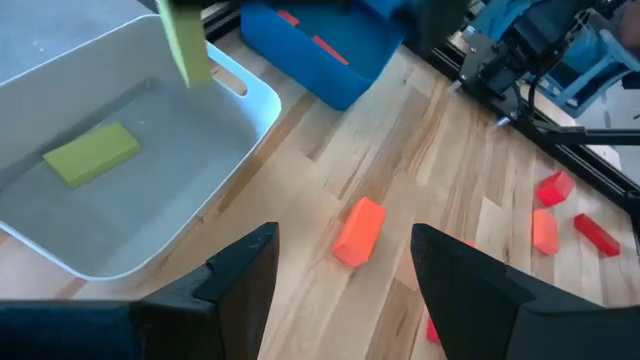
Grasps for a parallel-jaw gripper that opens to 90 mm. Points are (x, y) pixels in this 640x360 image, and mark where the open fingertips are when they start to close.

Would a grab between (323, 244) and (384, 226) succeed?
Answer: Yes

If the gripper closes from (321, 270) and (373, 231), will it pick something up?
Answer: No

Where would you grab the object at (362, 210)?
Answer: [[333, 220], [375, 247]]

